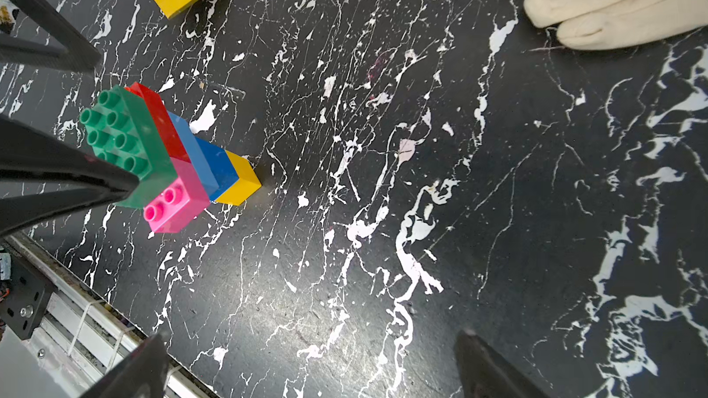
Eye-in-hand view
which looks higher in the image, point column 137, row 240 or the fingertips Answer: Point column 137, row 240 is higher in the image.
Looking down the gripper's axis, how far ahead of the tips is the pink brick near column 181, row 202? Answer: Along the gripper's pointing direction, the pink brick near column 181, row 202 lies ahead of the fingertips by 3.4 inches.
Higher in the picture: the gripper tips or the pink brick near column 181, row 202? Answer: The pink brick near column 181, row 202 is higher in the picture.
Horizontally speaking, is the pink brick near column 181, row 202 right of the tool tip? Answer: no
